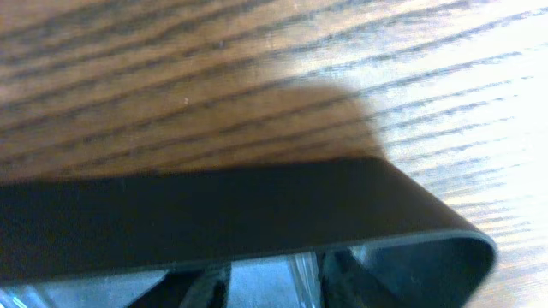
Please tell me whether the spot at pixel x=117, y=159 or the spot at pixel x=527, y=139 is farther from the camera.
The spot at pixel x=527, y=139.
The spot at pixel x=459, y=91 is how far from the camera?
Approx. 0.096 m.
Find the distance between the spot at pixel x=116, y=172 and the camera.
Approx. 0.093 m.
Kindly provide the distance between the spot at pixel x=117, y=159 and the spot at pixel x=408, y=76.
Approx. 0.098 m.
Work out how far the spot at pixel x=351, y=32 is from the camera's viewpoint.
Approx. 0.080 m.
